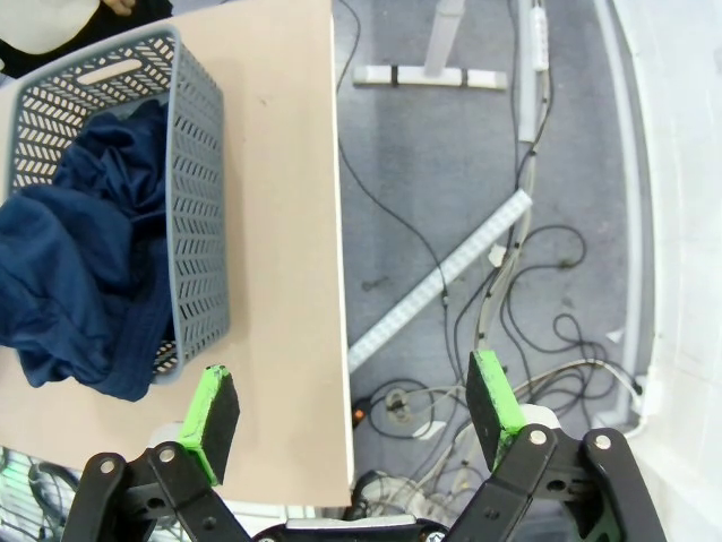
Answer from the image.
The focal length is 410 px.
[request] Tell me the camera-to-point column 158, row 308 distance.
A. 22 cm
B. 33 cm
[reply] B
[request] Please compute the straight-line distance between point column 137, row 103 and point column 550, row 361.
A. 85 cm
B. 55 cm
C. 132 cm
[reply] C
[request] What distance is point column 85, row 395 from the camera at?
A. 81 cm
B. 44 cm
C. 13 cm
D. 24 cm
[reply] B
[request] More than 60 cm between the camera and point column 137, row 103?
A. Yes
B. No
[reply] B
